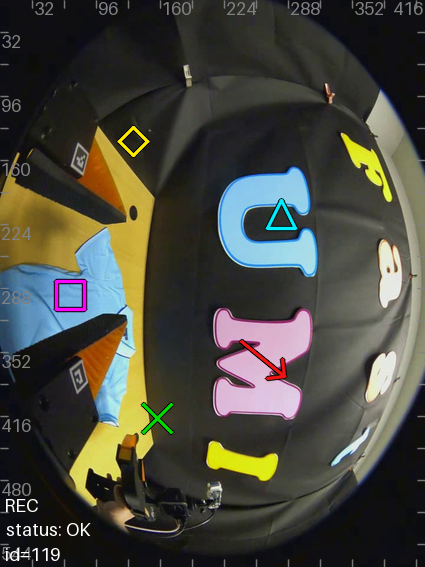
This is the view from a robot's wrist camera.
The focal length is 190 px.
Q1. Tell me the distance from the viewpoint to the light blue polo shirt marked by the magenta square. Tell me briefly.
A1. It's roughly 30.9 cm from the lens.

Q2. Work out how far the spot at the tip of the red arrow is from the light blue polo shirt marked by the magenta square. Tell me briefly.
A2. roughly 64.8 cm

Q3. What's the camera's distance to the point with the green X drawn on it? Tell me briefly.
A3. Roughly 58.6 cm from the viewpoint.

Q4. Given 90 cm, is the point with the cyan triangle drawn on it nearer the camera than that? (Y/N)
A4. Y

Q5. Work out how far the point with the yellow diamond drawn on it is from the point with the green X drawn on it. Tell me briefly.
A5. Roughly 114.4 cm in a straight line.

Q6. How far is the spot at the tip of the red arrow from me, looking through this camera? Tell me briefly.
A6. Approximately 45.1 cm.

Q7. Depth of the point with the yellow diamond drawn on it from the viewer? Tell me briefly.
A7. 56.1 cm from the camera.

